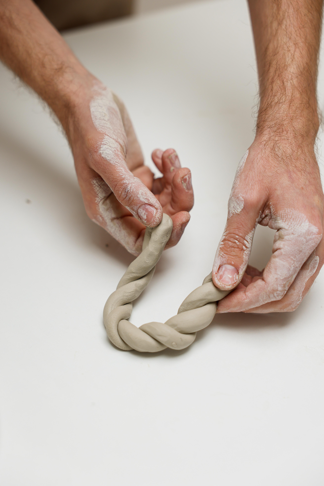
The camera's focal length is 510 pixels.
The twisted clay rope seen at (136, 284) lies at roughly 0.440 m from the camera.
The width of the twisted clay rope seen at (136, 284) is 0.115 m.
